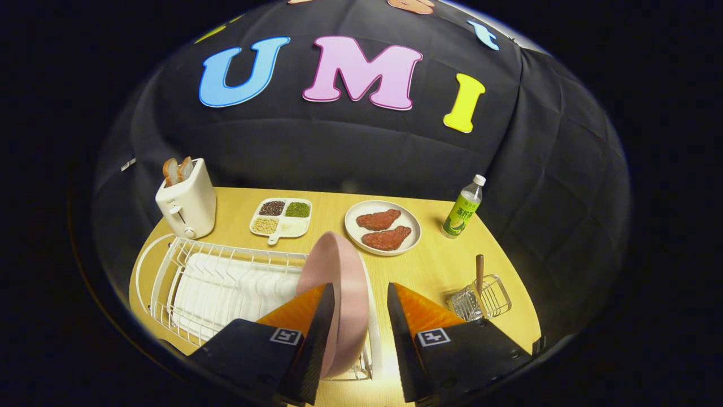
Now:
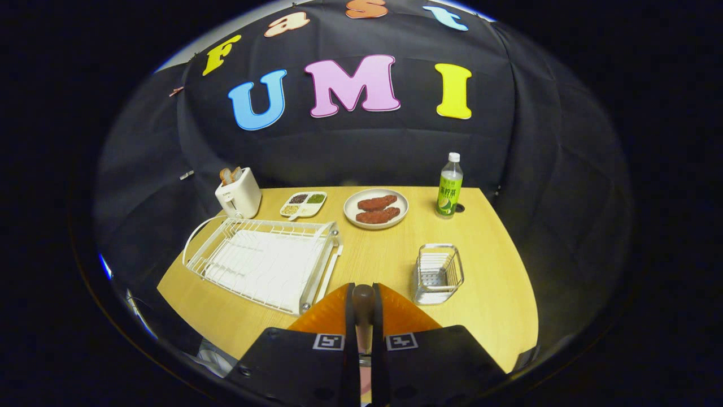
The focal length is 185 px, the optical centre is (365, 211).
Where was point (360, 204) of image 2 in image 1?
[361, 221]
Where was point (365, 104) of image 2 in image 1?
[374, 96]
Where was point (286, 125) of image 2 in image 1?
[264, 105]
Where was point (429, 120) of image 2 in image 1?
[433, 127]
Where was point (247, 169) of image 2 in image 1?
[200, 161]
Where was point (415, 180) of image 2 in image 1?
[409, 190]
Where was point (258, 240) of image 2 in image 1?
[229, 275]
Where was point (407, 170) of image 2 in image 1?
[398, 178]
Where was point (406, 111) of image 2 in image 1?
[414, 114]
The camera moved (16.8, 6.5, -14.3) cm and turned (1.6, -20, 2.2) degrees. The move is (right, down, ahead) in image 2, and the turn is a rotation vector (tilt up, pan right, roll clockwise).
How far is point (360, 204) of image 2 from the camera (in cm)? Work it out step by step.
Match in image 1: (361, 221)
Lens distortion: small
Without the rotation = (361, 221) rotated by (-1.6, 20, -2.2) degrees = (428, 226)
Disparity in x = 428 - 360 = 68 px
Pixels from centre = 428 - 365 = 63 px
Depth = (focal length · move right - pixels from centre · move ahead) / disparity = (185 · 16.8 - 63 · (-14.3)) / 68 = (3108 - (-900.9)) / 68 = 4008.9 / 68 = 59.0 cm
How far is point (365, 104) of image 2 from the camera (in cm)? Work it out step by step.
Match in image 1: (374, 96)
Lens distortion: too large to triangulate
Depth by eye ≈ 57.4 cm
